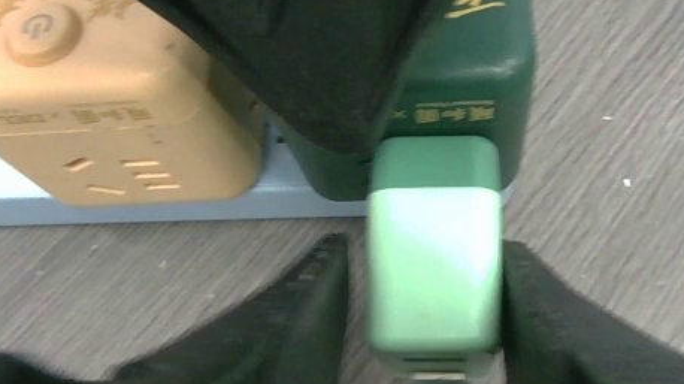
> How long does the light green charger plug at x=435, y=202 measure from end to end? I need it in cm. No need to be exact.
5 cm
> Estimate the camera's range to the light green charger plug at x=435, y=202. I need it in cm. No need to be exact.
13 cm
> Tell me if the light green charger plug at x=435, y=202 is wider than 1 cm. True or false?
true
